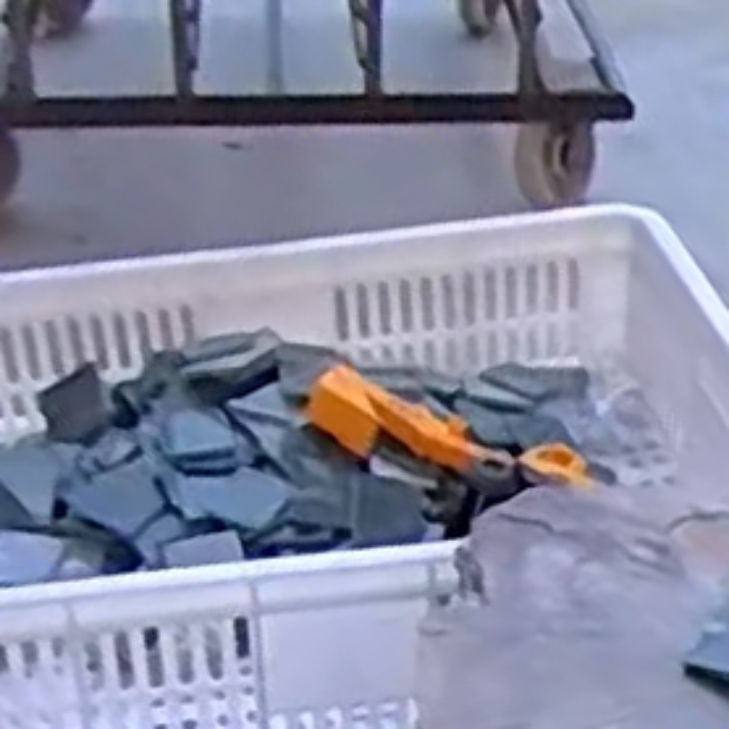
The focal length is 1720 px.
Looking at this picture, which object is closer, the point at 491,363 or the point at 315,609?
the point at 315,609

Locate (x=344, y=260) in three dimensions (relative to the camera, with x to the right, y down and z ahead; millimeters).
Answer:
(-13, -72, 1218)

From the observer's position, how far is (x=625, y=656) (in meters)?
0.820

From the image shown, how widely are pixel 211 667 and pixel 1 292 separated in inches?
12.63

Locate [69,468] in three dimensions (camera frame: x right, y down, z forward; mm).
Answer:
(-192, 68, 1141)

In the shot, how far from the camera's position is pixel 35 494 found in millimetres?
1136

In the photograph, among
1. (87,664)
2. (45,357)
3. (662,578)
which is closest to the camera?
(662,578)

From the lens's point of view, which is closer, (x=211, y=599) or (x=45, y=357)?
(x=211, y=599)

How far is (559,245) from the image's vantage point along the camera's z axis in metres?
1.256

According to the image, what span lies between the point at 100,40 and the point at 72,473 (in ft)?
3.891

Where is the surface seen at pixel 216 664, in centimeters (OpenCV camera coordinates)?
(-8.3, 16.8, 96.1)

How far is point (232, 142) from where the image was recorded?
186.8 cm

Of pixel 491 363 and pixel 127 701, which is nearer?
pixel 127 701

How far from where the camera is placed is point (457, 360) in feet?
4.145

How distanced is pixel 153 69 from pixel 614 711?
5.496 feet

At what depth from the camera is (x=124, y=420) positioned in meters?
1.162

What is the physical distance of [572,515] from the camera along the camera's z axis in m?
0.897

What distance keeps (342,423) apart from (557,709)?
0.404 meters

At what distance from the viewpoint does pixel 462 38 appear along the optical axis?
2.346 m

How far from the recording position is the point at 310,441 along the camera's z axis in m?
1.163

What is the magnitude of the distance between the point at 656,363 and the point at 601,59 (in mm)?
840

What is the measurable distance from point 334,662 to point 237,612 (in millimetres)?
73

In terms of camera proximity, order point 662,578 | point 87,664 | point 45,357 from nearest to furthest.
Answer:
point 662,578 < point 87,664 < point 45,357
